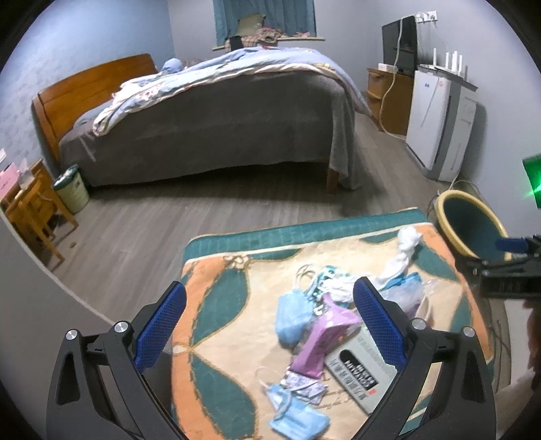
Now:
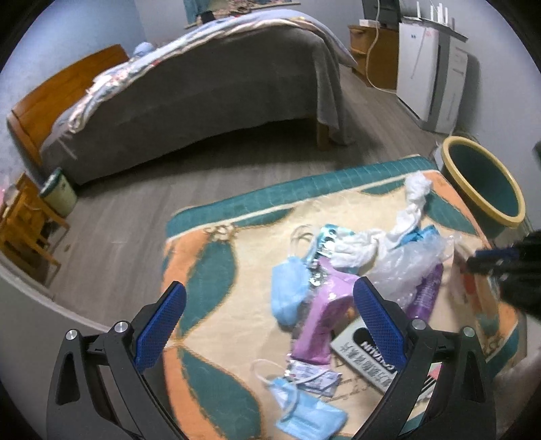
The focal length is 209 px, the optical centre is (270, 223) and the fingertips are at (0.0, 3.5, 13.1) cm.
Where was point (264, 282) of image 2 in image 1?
[270, 307]
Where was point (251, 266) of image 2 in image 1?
[260, 293]
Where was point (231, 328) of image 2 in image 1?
[239, 342]
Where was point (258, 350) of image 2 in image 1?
[260, 361]
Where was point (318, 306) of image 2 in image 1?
[318, 331]
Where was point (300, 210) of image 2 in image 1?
[306, 251]
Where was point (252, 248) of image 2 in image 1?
[262, 278]
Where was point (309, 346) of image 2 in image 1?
[306, 361]
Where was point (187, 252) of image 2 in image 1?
[205, 274]
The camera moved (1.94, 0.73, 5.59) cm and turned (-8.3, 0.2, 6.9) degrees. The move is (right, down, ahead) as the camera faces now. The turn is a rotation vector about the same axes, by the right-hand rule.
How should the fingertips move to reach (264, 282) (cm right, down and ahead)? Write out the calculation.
Match in image 1: (270, 307)
Lens distortion: too large to triangulate
Estimated depth ~ 25.1 cm
Right of the camera ~ -0.8 cm
Down from the camera ~ 7.3 cm
Offset = (right, down, depth) - fingertips = (-0.8, 7.3, 25.1) - (0.0, 3.5, 13.1) = (-0.8, 3.8, 12.0) cm
Between the fingers? no
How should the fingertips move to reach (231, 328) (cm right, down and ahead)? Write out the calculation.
Match in image 1: (239, 342)
Lens distortion: too large to triangulate
Estimated depth ~ 22.0 cm
Right of the camera ~ -4.6 cm
Down from the camera ~ 12.3 cm
Offset = (right, down, depth) - fingertips = (-4.6, 12.3, 22.0) - (0.0, 3.5, 13.1) = (-4.6, 8.8, 8.9) cm
Between the fingers? no
